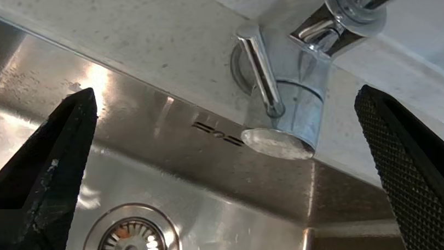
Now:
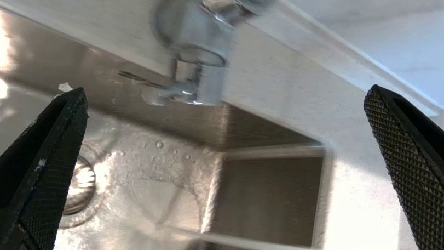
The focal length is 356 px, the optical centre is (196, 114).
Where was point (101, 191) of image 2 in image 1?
out of view
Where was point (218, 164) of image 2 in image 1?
[305, 242]
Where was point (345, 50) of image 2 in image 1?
out of view
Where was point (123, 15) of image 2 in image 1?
[198, 58]
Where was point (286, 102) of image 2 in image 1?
hidden
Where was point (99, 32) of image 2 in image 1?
[172, 75]
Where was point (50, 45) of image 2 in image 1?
[121, 92]
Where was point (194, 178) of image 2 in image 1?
out of view
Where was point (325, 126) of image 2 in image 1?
out of view
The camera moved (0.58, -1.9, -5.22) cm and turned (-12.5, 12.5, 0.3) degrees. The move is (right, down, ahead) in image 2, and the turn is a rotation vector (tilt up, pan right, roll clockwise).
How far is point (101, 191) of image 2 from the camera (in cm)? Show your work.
In image 1: out of view, so can't triangulate
Depth ≈ 51.7 cm
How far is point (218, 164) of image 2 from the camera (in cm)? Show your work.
In image 1: (305, 242)
Lens distortion: small
Without the rotation = (305, 242) rotated by (12.5, -12.5, -0.3) degrees = (221, 156)
Shift in y = 156 − 164 = -8 px, too small to triangulate
Depth ≈ 61.1 cm
